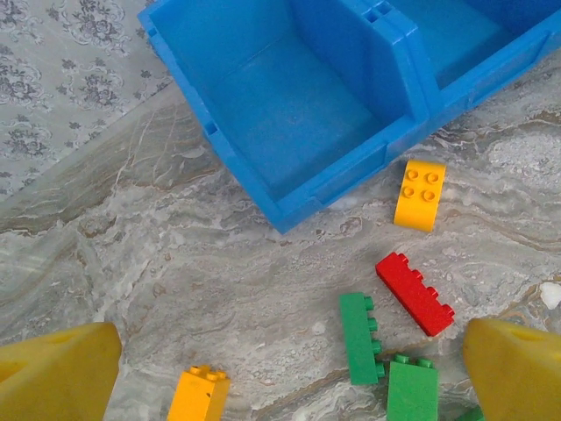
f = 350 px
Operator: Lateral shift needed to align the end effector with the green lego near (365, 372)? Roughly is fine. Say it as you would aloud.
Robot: fifty-five millimetres to the right
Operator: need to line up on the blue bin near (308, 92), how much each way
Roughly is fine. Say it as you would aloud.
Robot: twenty-one millimetres to the right, twenty-seven millimetres up
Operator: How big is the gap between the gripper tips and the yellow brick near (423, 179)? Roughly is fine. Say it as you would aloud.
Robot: two hundred thirty-eight millimetres
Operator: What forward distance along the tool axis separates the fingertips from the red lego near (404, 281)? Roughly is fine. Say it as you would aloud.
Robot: one hundred forty-one millimetres
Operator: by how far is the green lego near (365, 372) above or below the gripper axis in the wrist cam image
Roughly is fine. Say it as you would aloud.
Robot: one hundred thirty-seven millimetres down
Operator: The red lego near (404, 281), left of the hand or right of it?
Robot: right
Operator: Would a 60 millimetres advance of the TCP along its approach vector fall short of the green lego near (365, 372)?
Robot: yes
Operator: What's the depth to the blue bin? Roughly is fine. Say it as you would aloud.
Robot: three hundred seventy-four millimetres
